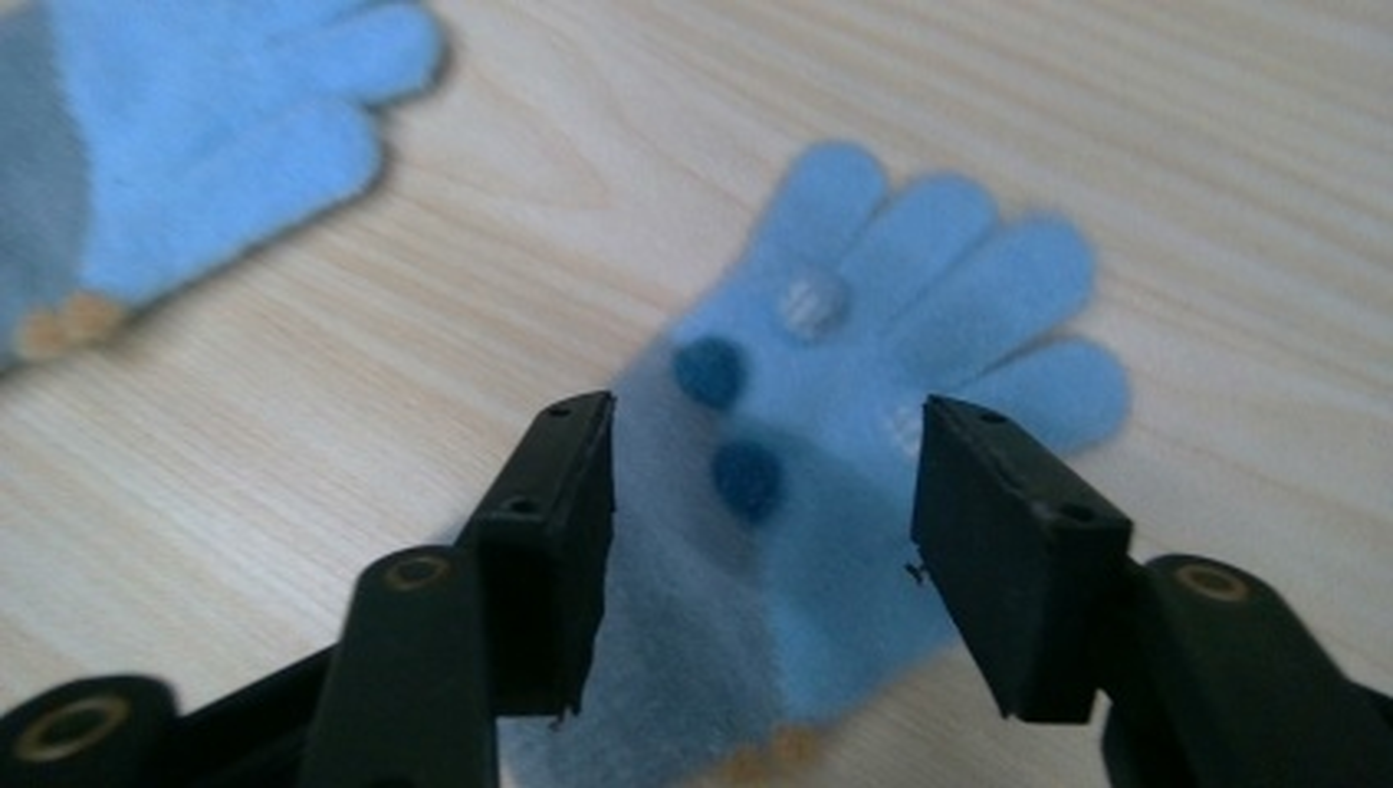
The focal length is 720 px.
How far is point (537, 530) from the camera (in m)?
0.07
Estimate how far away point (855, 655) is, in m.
0.12
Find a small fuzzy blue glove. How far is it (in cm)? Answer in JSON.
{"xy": [891, 300], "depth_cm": 12.9}
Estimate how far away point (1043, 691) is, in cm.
7.1
